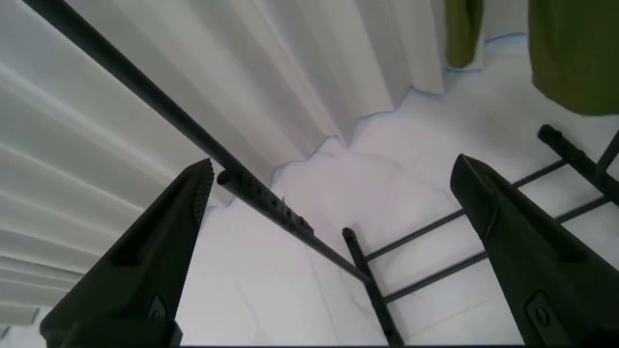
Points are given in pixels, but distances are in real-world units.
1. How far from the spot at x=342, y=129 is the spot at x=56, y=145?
93.9cm
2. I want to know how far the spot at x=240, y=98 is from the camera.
104.9cm
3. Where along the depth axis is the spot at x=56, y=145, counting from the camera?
92.2cm
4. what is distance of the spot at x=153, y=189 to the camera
118.9cm
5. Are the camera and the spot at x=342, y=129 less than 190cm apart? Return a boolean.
true
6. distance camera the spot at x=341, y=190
120.0cm
